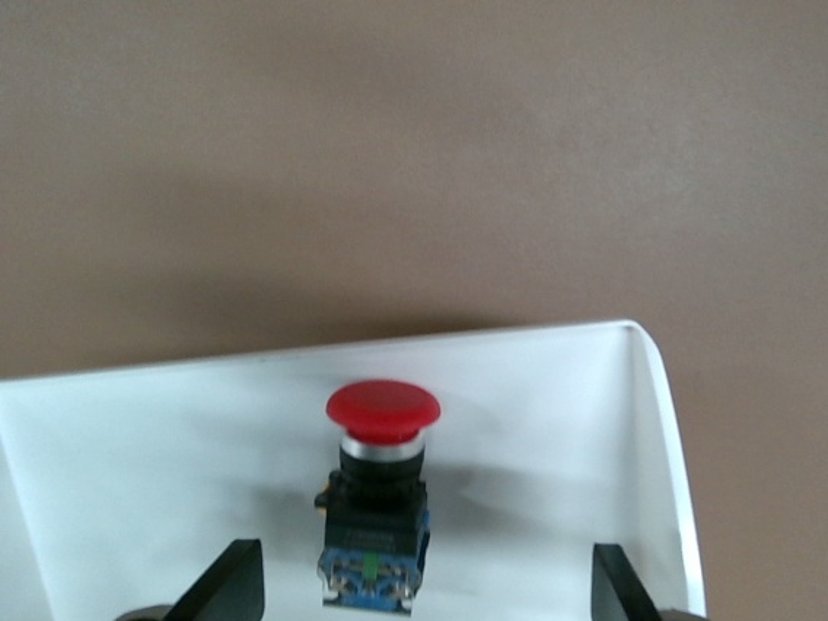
**Question:** Tell me whether the jaws would still fall short of the red cap once pushed 0.096 m along their axis.
(A) Yes (B) No
**Answer:** (B)

**Question:** The red cap, left or right of the fingertips, and how much (m)?
**Answer:** left by 0.020 m

